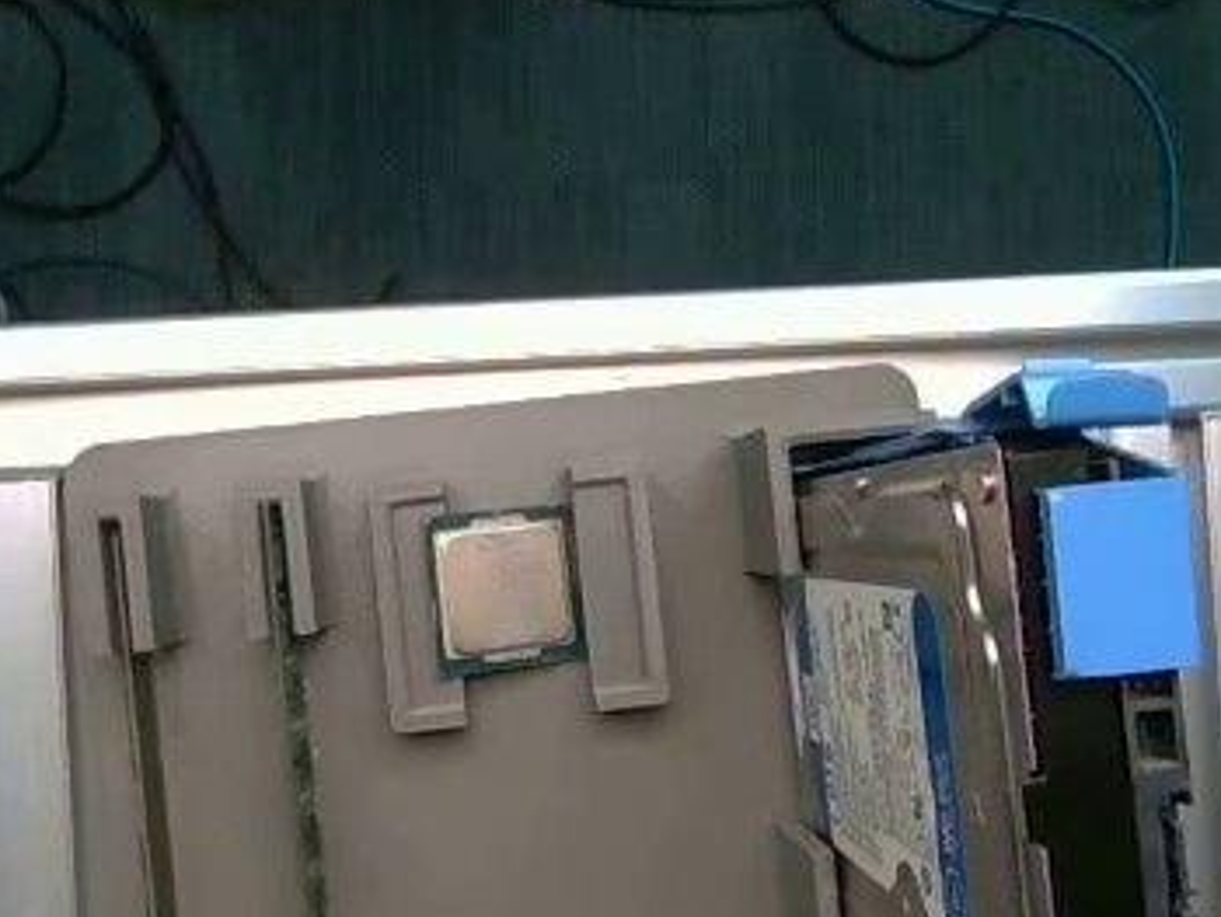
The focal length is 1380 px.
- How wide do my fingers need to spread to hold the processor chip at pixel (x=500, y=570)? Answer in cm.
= 3.3
